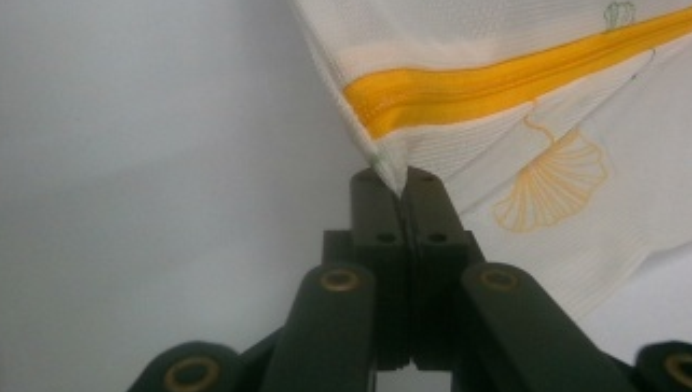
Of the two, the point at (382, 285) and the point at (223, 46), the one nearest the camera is the point at (382, 285).
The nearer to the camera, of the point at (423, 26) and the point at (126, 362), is the point at (126, 362).
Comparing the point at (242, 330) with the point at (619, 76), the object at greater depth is the point at (619, 76).
